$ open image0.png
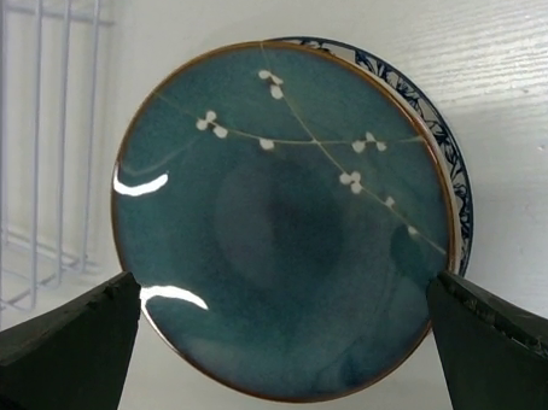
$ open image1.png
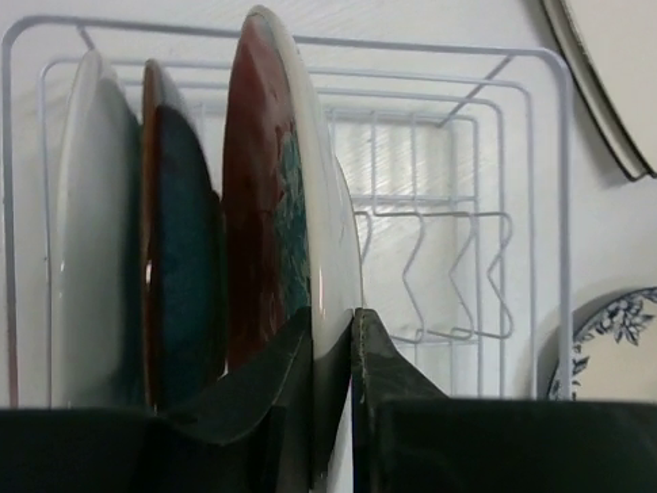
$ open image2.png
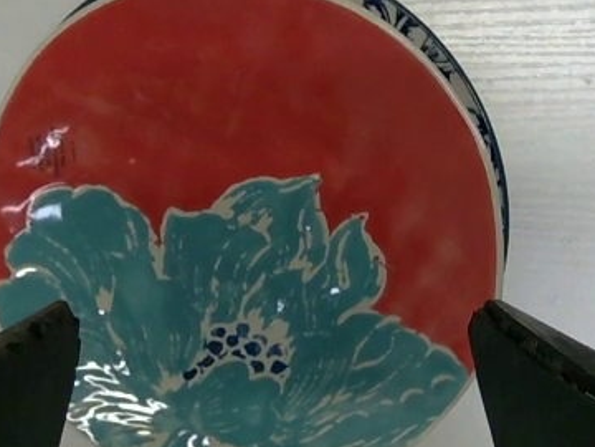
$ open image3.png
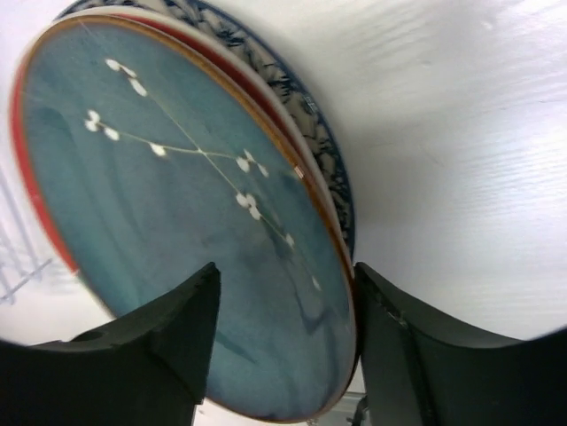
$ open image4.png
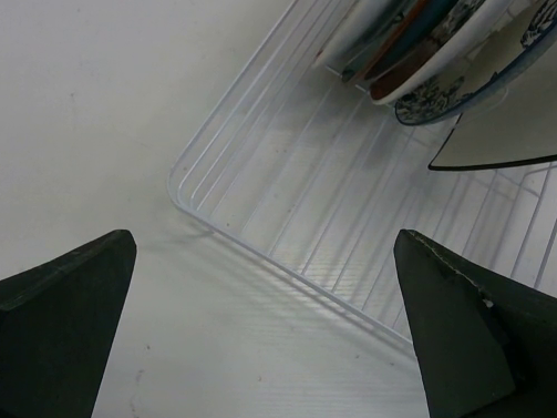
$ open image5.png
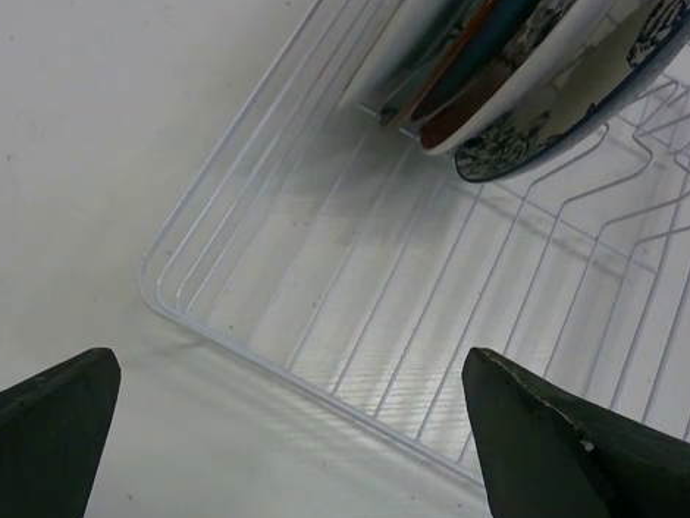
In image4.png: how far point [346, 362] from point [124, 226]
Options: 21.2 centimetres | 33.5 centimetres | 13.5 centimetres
21.2 centimetres
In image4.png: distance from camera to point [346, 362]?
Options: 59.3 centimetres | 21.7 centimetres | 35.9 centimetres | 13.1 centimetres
35.9 centimetres
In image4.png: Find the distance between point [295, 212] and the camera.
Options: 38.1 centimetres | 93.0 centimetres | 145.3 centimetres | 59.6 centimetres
38.1 centimetres
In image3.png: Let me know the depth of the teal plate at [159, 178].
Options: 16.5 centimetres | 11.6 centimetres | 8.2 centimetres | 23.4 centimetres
16.5 centimetres
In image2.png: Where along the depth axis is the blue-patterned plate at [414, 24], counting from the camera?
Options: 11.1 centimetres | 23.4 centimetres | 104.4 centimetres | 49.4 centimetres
23.4 centimetres
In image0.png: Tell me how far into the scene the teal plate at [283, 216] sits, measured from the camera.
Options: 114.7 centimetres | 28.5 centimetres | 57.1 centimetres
28.5 centimetres
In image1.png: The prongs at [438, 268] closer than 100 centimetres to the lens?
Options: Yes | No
Yes
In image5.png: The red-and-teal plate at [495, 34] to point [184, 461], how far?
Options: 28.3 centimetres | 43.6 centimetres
28.3 centimetres
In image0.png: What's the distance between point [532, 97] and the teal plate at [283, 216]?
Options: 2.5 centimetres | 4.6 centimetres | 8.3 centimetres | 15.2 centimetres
15.2 centimetres
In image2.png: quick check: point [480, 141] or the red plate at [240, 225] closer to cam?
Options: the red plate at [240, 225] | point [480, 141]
point [480, 141]
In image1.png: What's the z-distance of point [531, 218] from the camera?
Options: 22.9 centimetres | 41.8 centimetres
41.8 centimetres
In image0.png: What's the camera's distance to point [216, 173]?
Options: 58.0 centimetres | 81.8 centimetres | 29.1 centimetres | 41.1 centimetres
29.1 centimetres
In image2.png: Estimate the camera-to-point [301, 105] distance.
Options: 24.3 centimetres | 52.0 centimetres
24.3 centimetres
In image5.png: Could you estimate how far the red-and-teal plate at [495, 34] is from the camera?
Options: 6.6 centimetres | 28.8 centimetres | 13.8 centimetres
28.8 centimetres
